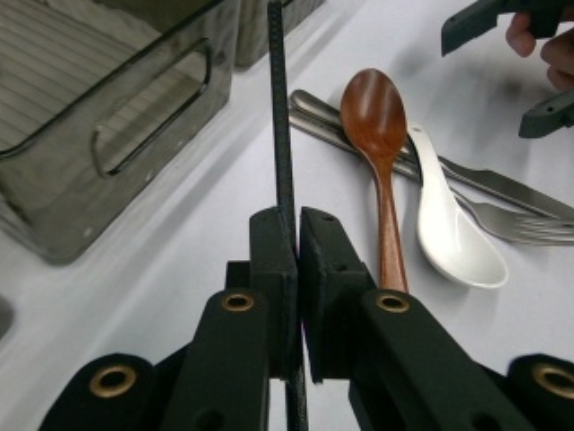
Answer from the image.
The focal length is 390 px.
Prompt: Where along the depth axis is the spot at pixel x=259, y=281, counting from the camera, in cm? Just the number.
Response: 7.9

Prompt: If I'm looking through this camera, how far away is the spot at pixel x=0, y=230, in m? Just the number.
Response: 0.172

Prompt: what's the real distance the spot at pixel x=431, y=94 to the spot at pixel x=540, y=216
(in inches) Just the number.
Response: 4.6

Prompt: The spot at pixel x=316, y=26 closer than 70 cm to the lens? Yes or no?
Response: yes

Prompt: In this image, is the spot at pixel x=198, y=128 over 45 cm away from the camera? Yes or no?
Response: no

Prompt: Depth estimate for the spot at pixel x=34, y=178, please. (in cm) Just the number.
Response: 12.5

